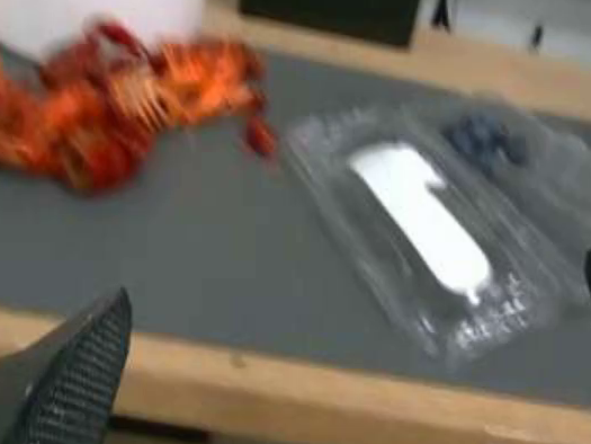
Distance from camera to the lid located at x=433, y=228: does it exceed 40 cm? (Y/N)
N
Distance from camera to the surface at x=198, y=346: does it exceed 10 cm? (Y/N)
Y
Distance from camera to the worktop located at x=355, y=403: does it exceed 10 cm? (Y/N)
Y
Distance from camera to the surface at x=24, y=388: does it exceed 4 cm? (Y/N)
Y
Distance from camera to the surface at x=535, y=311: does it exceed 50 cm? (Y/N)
N
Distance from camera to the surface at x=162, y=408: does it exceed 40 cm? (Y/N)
N
